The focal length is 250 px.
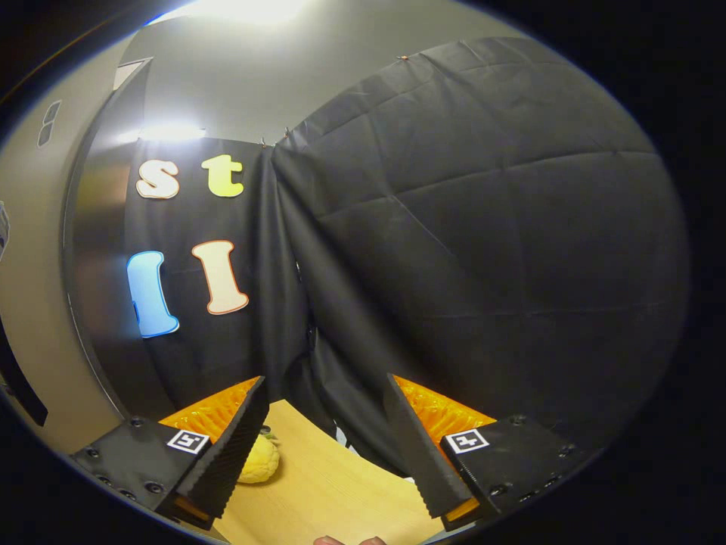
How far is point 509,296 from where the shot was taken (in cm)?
47.1

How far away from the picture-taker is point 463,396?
0.562 metres

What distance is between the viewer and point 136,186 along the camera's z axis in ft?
1.689

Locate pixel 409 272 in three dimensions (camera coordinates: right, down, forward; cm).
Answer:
(12.7, 0.1, 64.2)

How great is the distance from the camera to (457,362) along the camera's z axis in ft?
1.887

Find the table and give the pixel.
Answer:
(326,492)

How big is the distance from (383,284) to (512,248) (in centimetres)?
38.6

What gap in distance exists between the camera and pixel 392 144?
0.614 m

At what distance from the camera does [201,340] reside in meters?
0.674

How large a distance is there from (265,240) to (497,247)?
904 mm

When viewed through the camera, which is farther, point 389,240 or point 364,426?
point 364,426

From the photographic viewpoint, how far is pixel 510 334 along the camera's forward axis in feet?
1.551

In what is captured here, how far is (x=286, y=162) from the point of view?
1.007m

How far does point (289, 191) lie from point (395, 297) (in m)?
0.750

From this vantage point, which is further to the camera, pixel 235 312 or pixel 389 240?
pixel 235 312

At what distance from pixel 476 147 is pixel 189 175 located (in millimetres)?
1043

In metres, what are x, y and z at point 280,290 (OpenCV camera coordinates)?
(-0.356, 0.087, 0.990)
